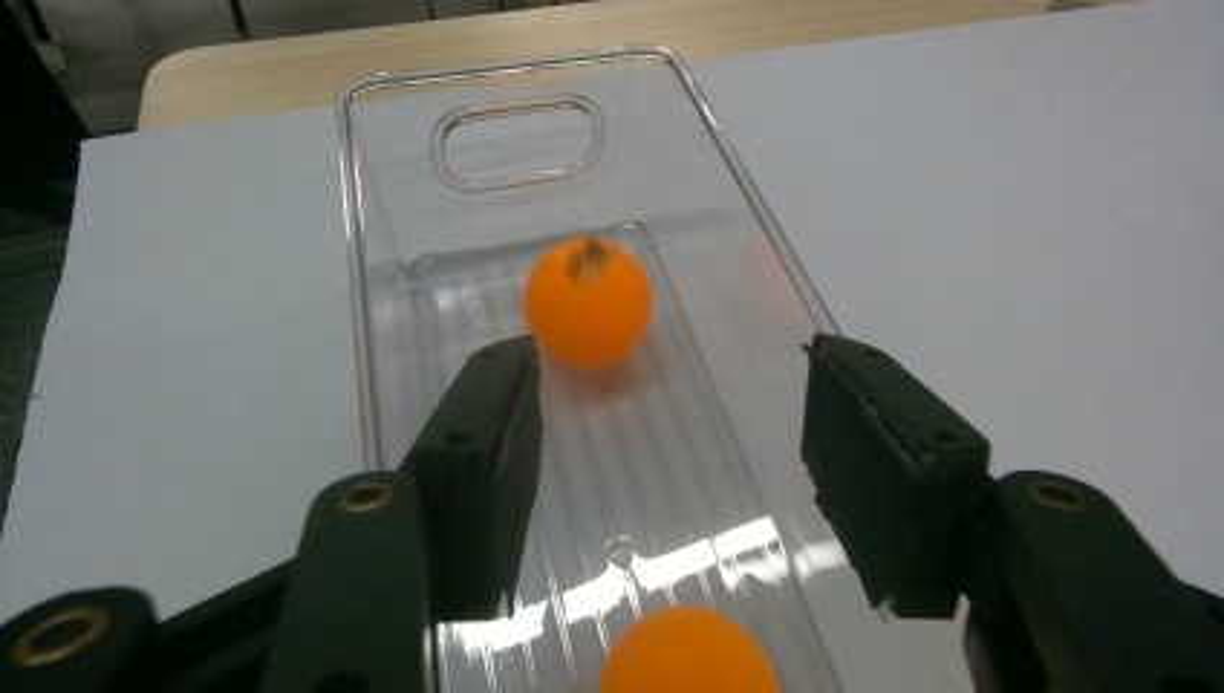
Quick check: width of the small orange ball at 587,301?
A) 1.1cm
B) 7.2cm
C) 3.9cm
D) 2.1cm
C
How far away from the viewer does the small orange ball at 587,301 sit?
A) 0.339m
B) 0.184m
B
